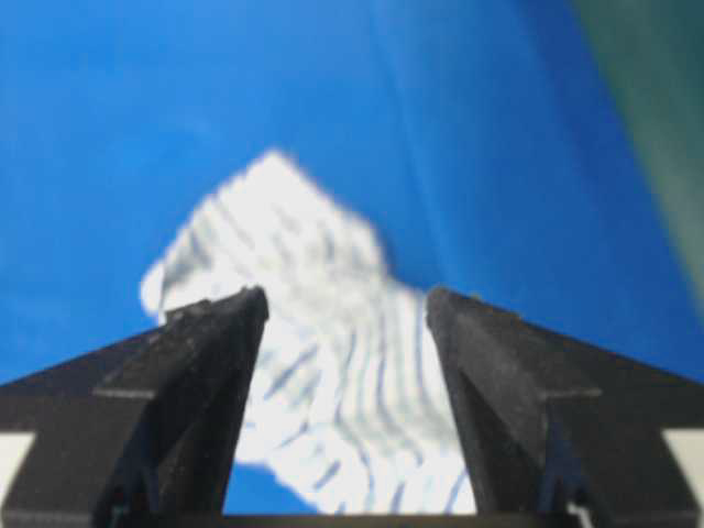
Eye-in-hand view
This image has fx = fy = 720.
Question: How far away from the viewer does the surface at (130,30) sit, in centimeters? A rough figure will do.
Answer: 47

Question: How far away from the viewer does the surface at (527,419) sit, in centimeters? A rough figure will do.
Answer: 10

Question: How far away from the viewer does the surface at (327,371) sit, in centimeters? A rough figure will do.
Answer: 38

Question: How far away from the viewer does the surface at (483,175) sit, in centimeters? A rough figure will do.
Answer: 44

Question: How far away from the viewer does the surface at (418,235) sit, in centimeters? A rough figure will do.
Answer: 43

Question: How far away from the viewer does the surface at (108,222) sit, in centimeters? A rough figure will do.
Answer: 41

